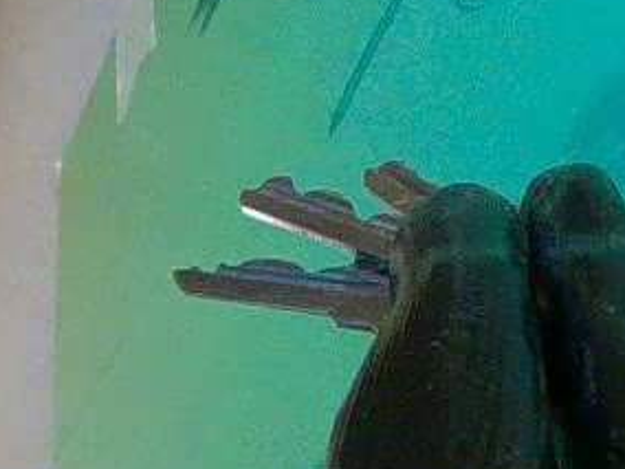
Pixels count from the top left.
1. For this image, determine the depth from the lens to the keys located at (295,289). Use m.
0.124
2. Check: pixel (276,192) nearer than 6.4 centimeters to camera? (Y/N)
N
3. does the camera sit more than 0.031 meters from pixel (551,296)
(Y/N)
Y
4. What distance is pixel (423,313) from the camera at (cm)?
7.0
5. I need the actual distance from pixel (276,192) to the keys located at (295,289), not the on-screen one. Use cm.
1.4
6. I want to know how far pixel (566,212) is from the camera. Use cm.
8.4
